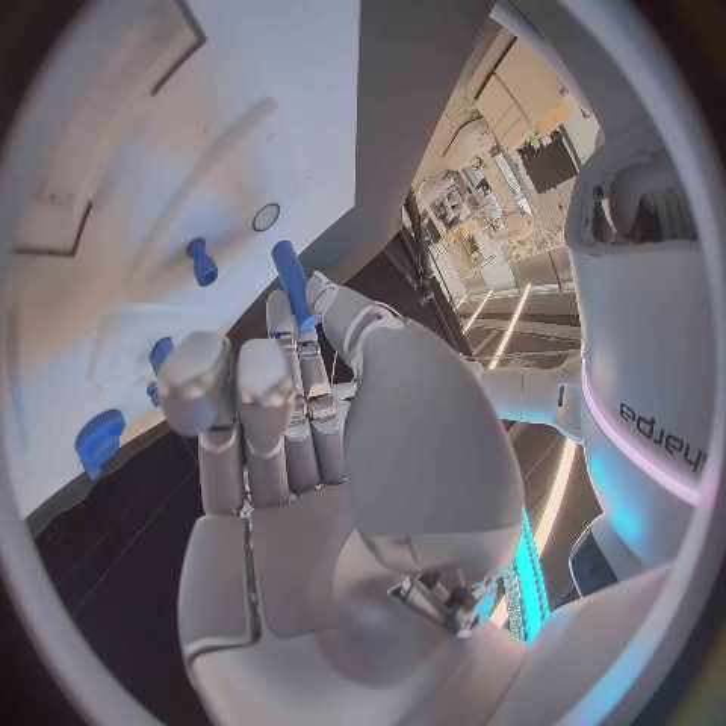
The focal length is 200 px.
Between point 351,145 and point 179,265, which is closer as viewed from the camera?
point 179,265

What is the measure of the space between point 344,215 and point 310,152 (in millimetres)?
126

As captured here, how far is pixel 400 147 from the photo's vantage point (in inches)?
6.70

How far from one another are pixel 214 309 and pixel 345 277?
432mm

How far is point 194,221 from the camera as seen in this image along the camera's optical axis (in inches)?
3.00

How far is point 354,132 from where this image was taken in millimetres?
114

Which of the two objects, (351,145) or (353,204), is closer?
(351,145)

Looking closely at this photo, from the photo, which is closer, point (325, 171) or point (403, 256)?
point (325, 171)

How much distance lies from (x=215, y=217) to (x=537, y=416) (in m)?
0.521

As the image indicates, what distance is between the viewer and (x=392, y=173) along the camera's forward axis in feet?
0.699

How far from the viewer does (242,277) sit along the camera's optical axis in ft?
0.529

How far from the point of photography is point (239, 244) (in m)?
0.122

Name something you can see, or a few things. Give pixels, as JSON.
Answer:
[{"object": "blue peg", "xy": [291, 283]}]

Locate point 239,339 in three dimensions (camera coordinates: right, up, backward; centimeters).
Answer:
(-19.4, 3.0, -30.8)

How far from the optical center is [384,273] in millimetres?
648

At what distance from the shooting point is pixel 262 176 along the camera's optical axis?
93mm

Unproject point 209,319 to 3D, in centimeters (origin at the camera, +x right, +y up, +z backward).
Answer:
(-14.3, 3.3, -16.8)

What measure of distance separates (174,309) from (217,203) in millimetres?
75
